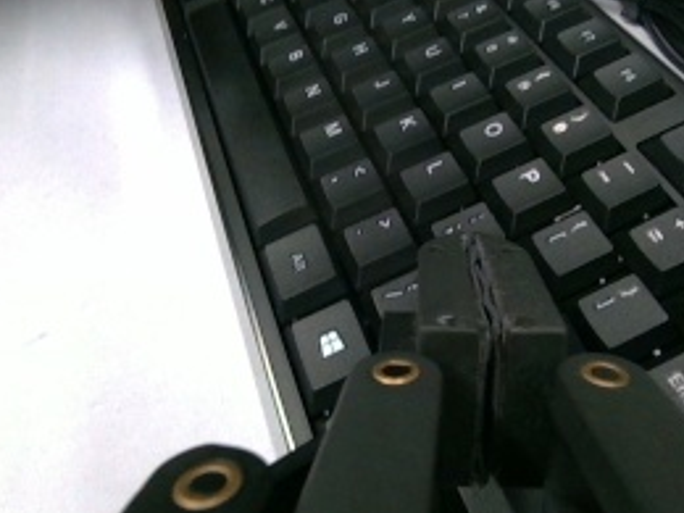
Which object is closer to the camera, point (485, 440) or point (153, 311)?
point (485, 440)

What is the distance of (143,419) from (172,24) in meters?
0.147

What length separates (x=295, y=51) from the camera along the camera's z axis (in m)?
0.185

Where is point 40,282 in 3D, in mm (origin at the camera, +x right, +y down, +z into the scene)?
(-89, 8, 182)

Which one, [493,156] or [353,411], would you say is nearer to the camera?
[353,411]

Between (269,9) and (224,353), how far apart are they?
123 mm

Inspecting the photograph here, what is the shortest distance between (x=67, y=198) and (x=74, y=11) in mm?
117

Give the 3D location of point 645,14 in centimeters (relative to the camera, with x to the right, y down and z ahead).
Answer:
(10.0, -8.0, 17.5)

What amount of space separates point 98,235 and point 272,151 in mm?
64

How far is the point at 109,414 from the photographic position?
0.151 m

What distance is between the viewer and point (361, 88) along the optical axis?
0.167m

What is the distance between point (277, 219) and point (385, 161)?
0.105 ft

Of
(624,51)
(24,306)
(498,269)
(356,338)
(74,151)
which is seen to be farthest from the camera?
(74,151)

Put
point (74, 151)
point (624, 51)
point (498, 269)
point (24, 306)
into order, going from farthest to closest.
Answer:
point (74, 151), point (24, 306), point (624, 51), point (498, 269)

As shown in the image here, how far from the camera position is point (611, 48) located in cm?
14.9

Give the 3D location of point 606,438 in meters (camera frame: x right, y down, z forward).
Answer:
(0.027, 0.019, 0.057)

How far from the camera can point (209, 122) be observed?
0.183m

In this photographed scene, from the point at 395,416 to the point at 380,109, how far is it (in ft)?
0.377

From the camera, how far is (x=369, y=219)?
0.461 ft

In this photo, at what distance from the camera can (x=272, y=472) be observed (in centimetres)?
6.3

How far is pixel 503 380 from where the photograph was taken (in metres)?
0.073

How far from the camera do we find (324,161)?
15.6 centimetres

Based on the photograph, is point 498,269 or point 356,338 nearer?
point 498,269
